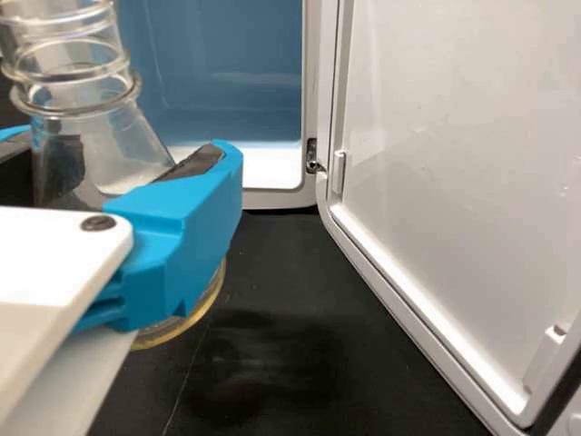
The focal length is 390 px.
### Give me the range from the camera to the surface at (251,358). Give it in m. Leave out the unit.
0.254

### Give me the range from the camera to the blue chamber at (219,74). Give it in m. Leave out the unit.
0.524

### Give me the range from the camera to the surface at (215,123). Give it in m. Leave out the unit.
0.507

### Give me the range from the camera to the surface at (313,331). Give it in m. Leave out the unit.
0.270

### Give me the range from the camera to the surface at (150,60). Give it in m. Leave out the unit.
0.506

